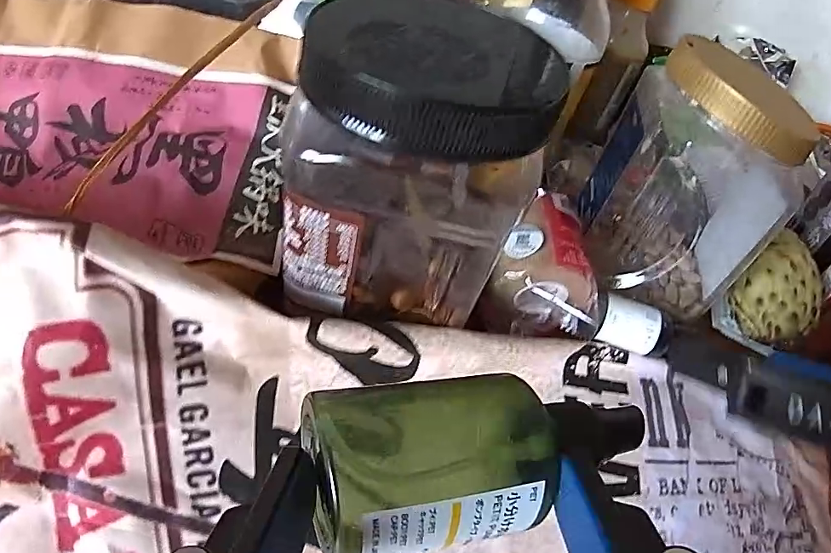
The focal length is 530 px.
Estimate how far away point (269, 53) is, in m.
0.238
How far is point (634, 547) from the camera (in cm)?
7.6
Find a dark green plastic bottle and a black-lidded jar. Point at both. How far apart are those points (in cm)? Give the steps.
Dark green plastic bottle: pixel (426, 470), depth ~ 10.7 cm
Black-lidded jar: pixel (418, 163), depth ~ 14.7 cm
Gap in the image plane ~ 7.7 cm
Depth gap = 14.7 - 10.7 = 4.0 cm
Distance = sqrt(gap in the image plane**2 + depth gap**2) = sqrt(7.7**2 + 4.0**2) = 8.7 cm
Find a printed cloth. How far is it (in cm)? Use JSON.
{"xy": [94, 461], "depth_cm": 17.4}
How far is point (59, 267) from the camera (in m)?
0.151
